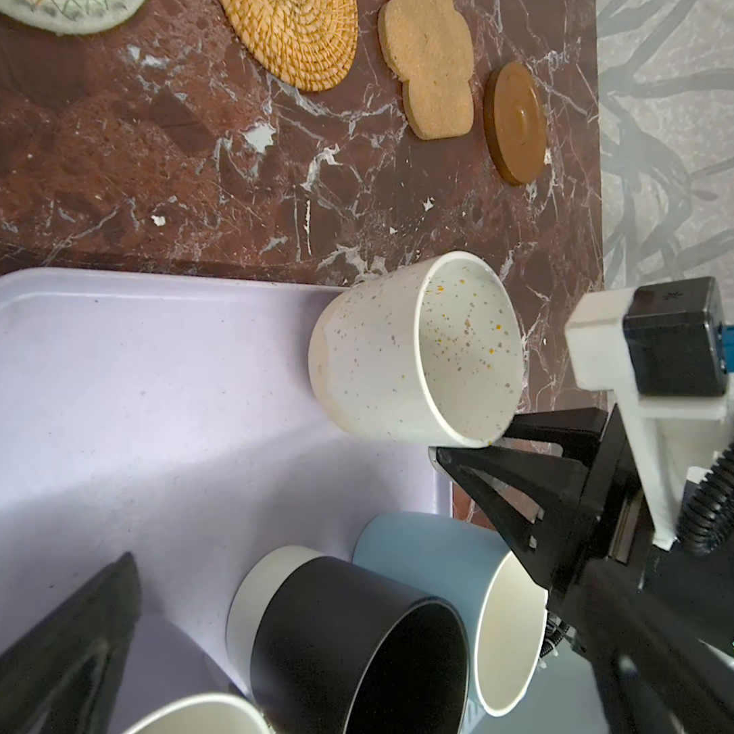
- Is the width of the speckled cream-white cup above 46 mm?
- yes
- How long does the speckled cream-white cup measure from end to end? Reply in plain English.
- End to end, the speckled cream-white cup spans about 117 mm.
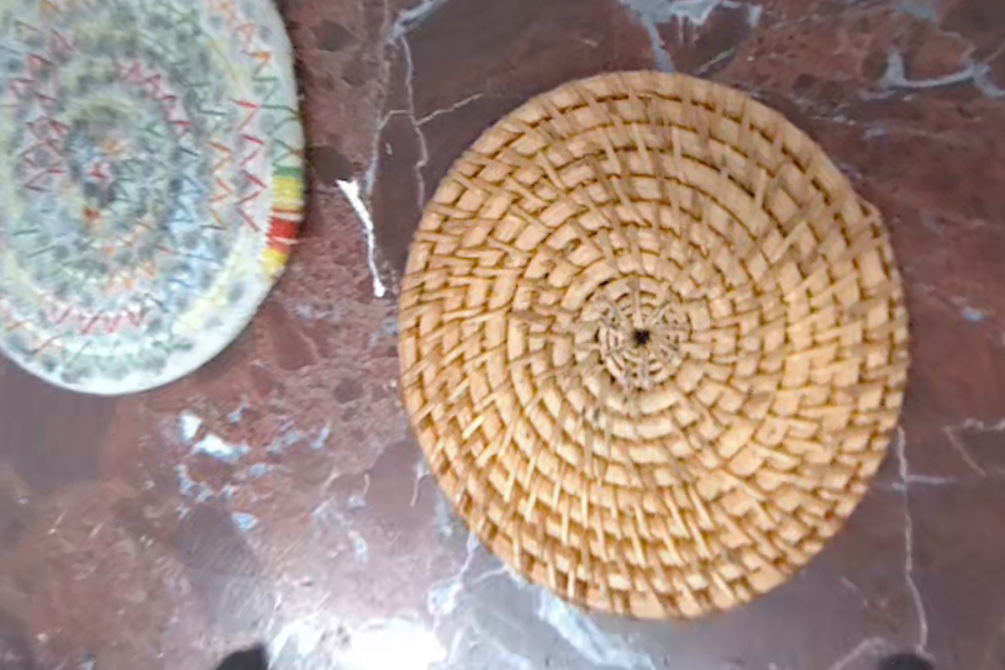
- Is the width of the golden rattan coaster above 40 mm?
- yes
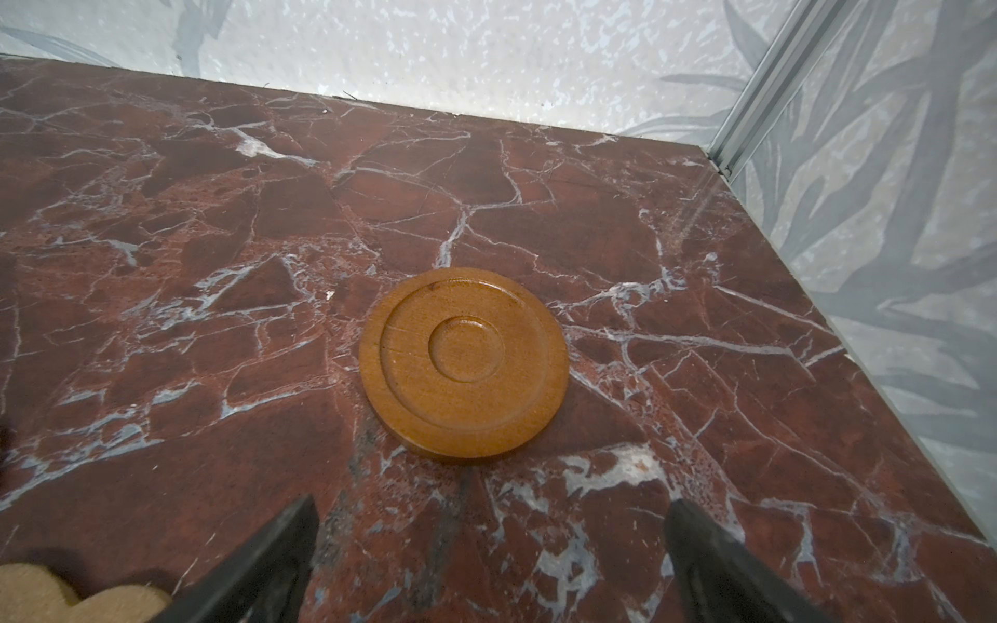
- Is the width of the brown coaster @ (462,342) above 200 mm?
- no
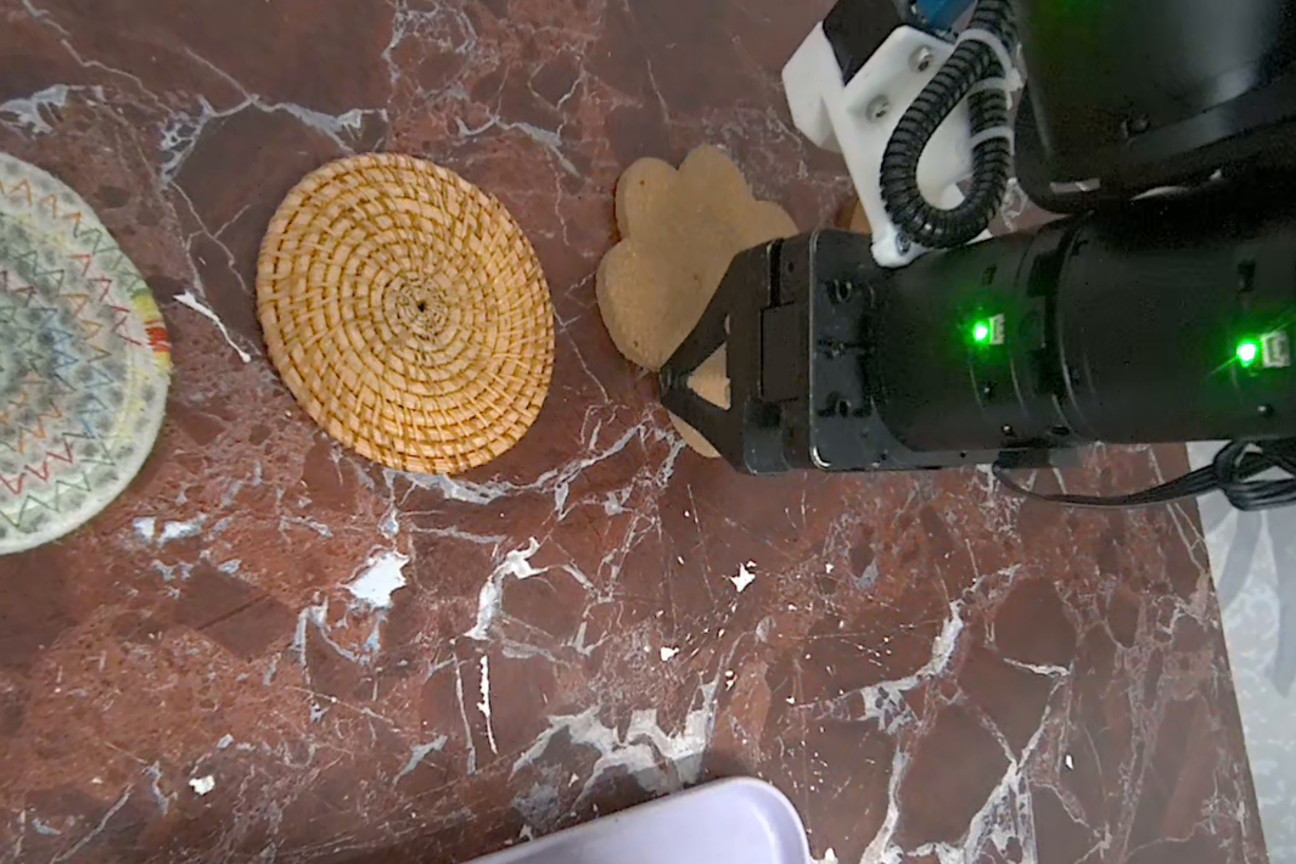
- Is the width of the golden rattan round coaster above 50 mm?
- yes
